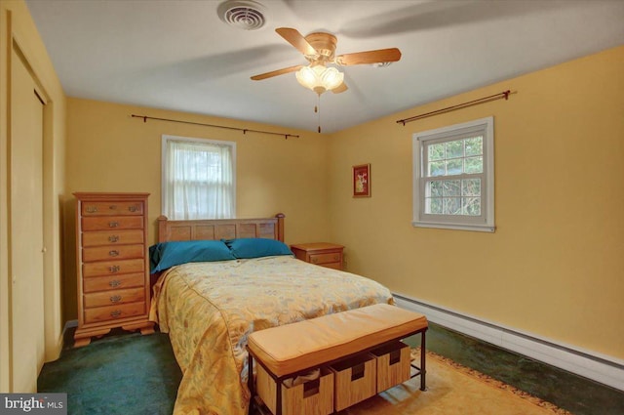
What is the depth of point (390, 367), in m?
2.023
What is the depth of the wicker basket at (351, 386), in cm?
184.7
